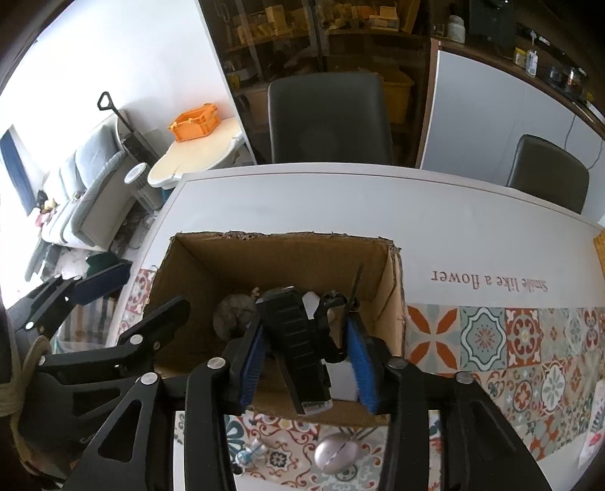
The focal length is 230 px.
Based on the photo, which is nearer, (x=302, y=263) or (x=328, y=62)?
(x=302, y=263)

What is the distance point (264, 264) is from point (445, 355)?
0.883ft

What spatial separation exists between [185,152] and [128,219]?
3.590 feet

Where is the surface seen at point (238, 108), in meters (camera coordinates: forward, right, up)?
(0.889, -0.317, 0.710)

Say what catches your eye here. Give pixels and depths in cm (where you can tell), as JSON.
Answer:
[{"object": "looped cord", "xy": [332, 301]}, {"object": "patterned tile mat", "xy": [491, 339], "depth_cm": 25.1}, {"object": "small blue-and-white figurine", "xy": [250, 453], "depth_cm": 21.5}]

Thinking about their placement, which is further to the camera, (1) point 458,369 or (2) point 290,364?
(1) point 458,369

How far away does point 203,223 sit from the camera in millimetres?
445

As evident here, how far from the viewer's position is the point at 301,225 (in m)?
0.403

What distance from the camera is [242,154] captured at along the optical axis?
1.213 m

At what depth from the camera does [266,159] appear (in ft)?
3.954

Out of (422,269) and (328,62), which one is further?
(328,62)

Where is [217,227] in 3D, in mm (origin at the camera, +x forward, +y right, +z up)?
(433, -173, 65)

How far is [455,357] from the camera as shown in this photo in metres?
0.254

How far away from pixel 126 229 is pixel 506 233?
2.392m

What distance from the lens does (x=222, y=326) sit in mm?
285

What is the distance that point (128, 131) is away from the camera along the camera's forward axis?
116.8 cm

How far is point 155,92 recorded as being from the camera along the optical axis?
1045mm

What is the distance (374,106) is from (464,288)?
595mm
